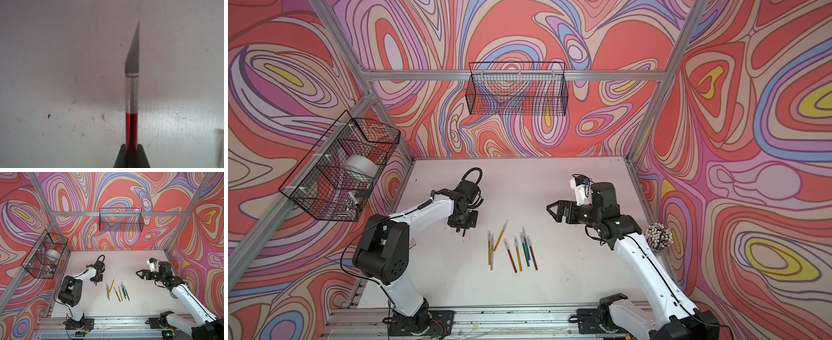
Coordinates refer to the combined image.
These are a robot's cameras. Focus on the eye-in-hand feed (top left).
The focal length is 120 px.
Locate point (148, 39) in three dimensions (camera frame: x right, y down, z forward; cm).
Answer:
(3.2, -3.6, 10.0)

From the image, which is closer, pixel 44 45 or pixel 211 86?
pixel 211 86

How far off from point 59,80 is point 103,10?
0.257ft

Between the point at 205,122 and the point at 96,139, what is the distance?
0.117 meters

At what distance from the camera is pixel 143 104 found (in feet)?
0.381

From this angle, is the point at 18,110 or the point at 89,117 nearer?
the point at 89,117

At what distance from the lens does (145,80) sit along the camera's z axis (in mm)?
110

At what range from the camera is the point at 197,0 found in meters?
0.083

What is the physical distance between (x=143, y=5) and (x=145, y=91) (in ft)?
0.228

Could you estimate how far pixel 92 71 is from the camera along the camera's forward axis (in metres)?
0.123

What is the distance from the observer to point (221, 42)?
84mm

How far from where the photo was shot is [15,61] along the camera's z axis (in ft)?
0.472

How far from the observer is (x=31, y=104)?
0.153 meters

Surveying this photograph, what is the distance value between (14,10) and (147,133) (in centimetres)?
17.3

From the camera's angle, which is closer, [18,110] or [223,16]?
[223,16]

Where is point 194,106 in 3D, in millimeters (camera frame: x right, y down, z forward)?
(78, 20, 102)

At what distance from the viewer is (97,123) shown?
0.136 m

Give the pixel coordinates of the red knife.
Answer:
[131,127]
